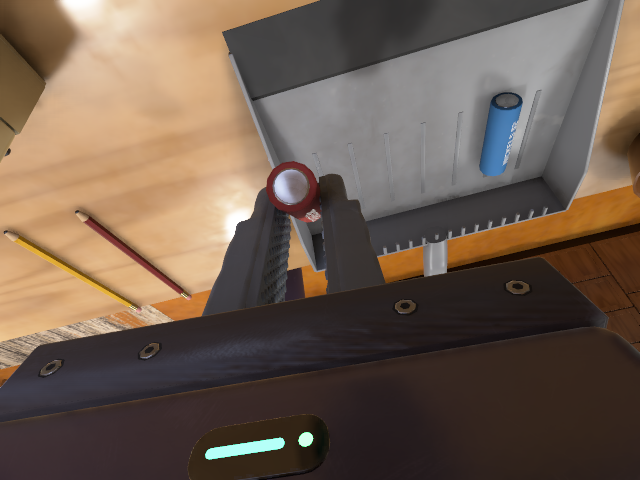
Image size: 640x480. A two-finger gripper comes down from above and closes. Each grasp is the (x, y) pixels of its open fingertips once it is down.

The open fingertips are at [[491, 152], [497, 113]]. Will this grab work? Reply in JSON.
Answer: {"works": false, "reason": "too_narrow"}

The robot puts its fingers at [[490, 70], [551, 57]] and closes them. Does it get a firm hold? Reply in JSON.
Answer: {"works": false, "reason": "misses"}

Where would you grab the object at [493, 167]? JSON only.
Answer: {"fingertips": [[469, 140], [519, 127]]}

